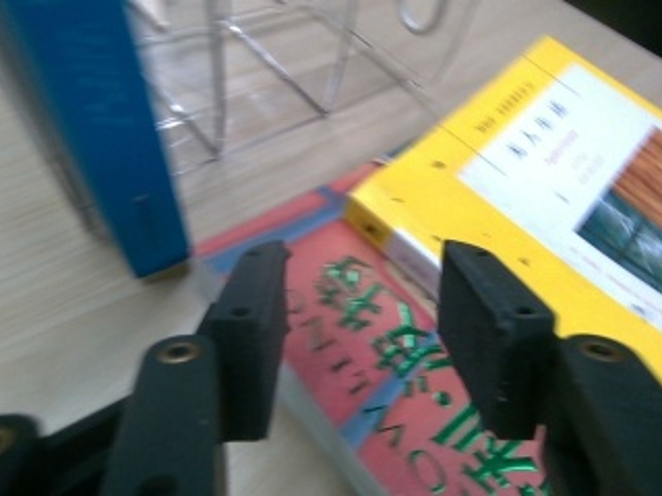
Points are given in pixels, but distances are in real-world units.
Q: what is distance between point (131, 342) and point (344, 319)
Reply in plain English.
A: Close to 0.098 metres.
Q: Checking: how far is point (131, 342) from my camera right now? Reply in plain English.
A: Depth: 0.186 metres.
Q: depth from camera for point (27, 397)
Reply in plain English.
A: It's 0.167 metres away.
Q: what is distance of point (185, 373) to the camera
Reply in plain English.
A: The camera is 0.065 metres from point (185, 373).
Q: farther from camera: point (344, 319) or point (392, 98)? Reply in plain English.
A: Point (392, 98) is farther.
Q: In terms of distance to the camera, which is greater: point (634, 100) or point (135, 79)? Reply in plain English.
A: Point (634, 100) is the farther one.
